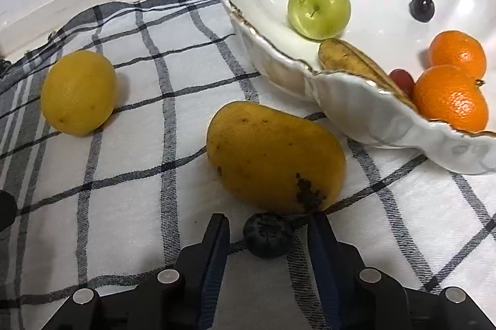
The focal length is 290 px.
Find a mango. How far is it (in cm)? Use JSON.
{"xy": [277, 161], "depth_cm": 11.5}
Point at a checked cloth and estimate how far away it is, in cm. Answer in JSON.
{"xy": [93, 233], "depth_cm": 13.1}
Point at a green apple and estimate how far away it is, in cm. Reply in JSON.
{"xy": [317, 5], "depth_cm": 19.1}
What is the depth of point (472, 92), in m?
0.12
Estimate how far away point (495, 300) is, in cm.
9.6
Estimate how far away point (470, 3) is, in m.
0.22
